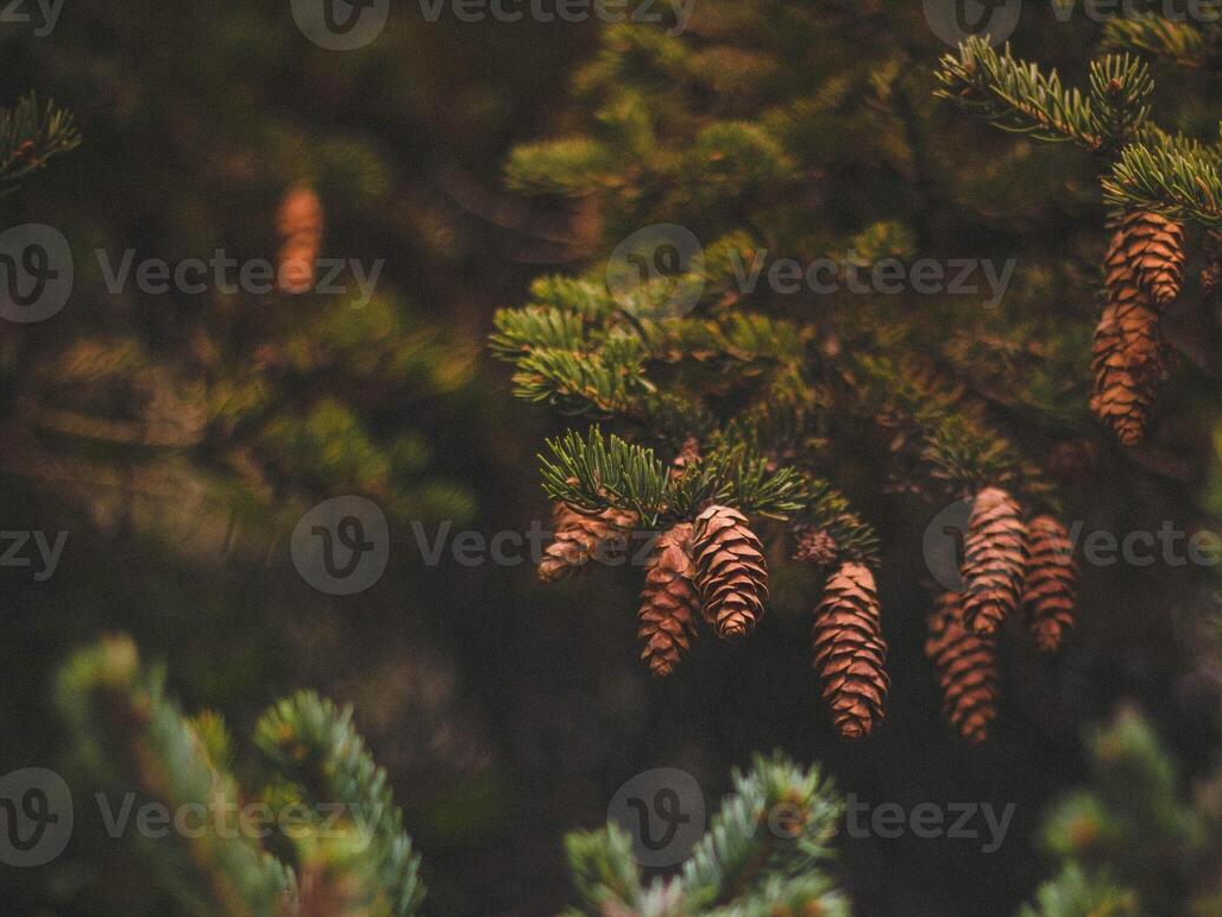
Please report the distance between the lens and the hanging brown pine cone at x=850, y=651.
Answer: Close to 12.2 inches.
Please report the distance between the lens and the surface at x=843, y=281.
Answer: Close to 15.2 inches.
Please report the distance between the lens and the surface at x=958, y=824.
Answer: Close to 17.3 inches.
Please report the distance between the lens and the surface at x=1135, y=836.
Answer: Close to 8.0 inches.
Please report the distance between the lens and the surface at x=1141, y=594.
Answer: Close to 18.0 inches.
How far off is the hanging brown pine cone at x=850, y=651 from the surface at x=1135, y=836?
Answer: 4.6 inches or so.
